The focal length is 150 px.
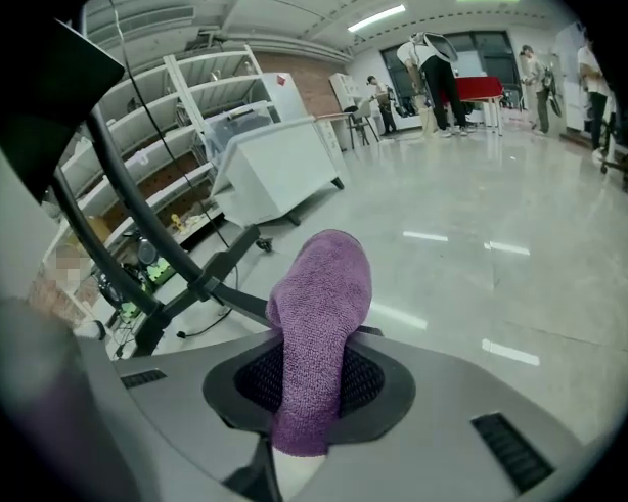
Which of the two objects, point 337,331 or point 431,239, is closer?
point 337,331

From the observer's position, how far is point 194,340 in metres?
0.36

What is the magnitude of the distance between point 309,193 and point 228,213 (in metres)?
0.82

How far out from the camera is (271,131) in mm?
566

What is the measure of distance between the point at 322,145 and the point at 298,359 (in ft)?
3.07

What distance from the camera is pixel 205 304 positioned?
0.48 metres

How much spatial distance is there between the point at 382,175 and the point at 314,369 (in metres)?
1.00

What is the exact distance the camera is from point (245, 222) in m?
1.00

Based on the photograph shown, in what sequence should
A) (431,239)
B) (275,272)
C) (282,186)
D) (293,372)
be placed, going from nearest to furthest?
(293,372)
(431,239)
(275,272)
(282,186)

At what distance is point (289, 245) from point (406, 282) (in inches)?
16.15

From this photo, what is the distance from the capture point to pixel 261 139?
0.54 meters

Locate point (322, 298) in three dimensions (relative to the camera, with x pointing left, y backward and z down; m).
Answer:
(-0.005, -0.087, 0.027)

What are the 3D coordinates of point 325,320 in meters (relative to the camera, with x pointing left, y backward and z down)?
(-0.006, -0.080, 0.038)

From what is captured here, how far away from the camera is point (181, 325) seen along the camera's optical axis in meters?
0.44

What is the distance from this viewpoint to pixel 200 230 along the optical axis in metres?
1.71

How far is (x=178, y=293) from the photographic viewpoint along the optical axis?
0.69m

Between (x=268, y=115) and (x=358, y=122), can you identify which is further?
(x=358, y=122)

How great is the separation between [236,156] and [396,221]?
65.4cm

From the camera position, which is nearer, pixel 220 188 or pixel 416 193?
pixel 416 193

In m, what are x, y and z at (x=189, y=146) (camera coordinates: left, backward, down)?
(1.529, -1.387, -1.284)

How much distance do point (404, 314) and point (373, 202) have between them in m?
0.47

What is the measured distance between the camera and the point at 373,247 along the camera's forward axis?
38.7 cm

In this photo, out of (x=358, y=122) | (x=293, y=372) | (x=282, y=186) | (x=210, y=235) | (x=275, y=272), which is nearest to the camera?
(x=293, y=372)
